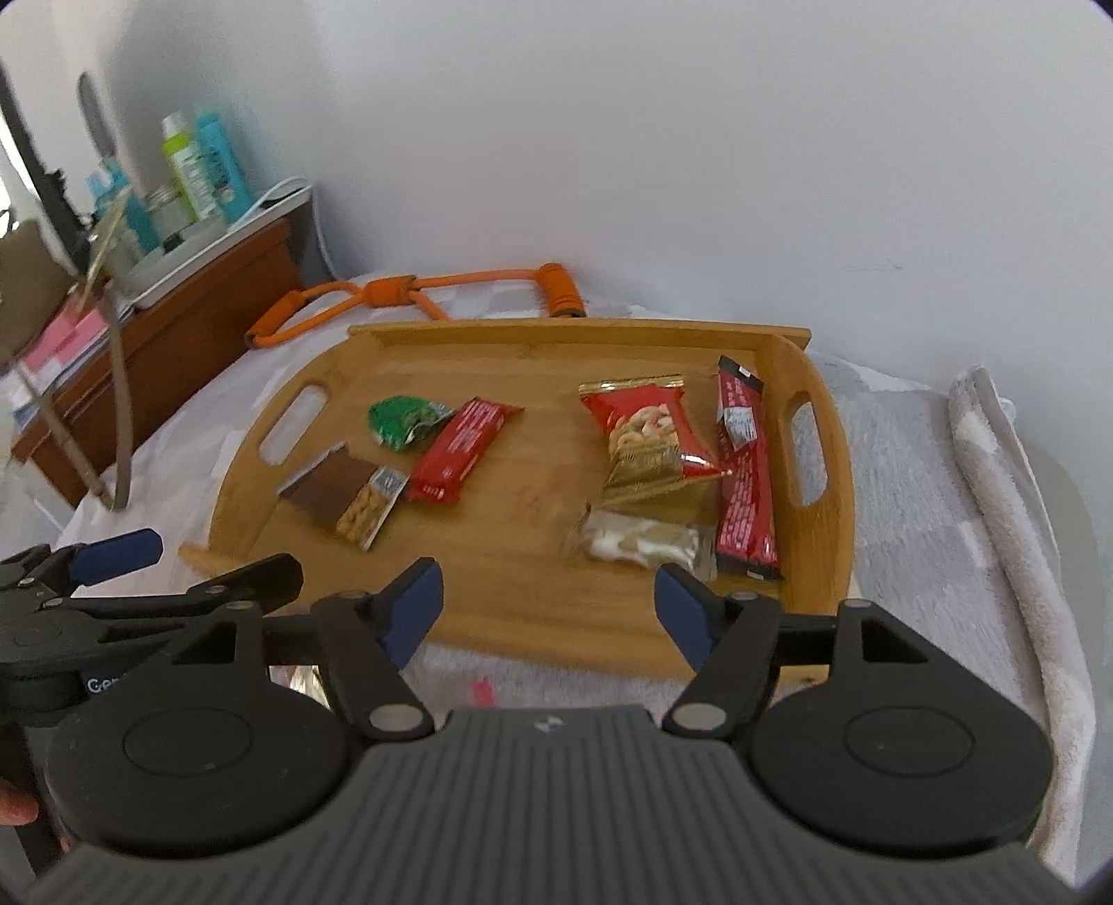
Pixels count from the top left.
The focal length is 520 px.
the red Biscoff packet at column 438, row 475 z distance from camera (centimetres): 28.0
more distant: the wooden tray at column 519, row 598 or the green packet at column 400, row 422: green packet
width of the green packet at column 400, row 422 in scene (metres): 0.045
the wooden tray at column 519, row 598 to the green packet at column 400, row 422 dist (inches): 5.3
